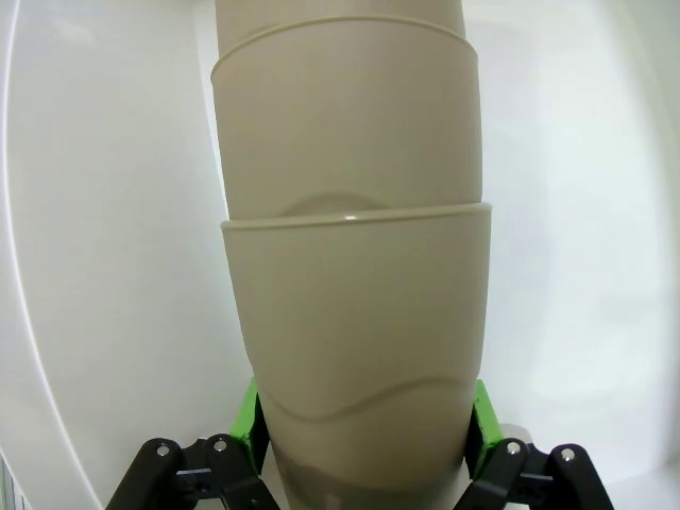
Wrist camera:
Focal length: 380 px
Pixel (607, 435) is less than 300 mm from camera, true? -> Yep.
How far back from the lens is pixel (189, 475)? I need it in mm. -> ~92 mm.
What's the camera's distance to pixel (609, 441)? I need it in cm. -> ~19 cm.
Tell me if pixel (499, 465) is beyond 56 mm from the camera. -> Yep.
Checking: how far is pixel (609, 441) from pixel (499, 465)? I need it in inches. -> ~7 in.
